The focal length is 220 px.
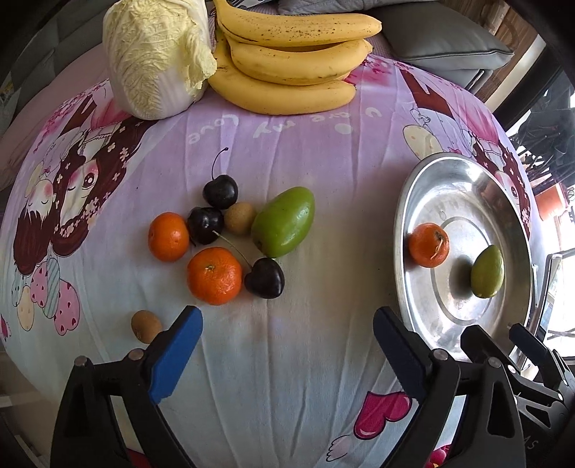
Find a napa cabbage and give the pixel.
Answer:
(155,58)

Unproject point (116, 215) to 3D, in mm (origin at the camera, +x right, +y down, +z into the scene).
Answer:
(-168, -32, 170)

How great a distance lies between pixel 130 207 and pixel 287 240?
0.517ft

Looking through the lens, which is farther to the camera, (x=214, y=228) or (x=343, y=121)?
(x=343, y=121)

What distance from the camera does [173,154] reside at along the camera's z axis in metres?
0.185

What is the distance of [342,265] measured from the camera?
16.8cm

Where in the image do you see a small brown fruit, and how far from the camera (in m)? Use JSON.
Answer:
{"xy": [145, 325], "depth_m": 0.133}

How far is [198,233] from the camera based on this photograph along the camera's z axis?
0.156 meters

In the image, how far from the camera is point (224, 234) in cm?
17.1

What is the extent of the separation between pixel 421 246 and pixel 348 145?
116mm

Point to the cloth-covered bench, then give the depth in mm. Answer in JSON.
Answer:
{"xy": [287, 377], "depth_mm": 144}

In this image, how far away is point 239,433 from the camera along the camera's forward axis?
0.129 metres

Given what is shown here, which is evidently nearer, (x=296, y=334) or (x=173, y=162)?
(x=296, y=334)

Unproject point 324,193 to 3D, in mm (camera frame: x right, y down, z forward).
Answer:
(32, -46, 181)

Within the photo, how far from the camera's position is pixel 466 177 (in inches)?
7.03

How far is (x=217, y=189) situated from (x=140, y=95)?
0.140 metres

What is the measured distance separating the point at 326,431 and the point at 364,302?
114 millimetres

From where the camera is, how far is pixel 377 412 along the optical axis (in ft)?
0.445

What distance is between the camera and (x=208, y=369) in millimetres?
144

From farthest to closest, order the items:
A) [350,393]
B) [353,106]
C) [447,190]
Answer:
1. [353,106]
2. [447,190]
3. [350,393]
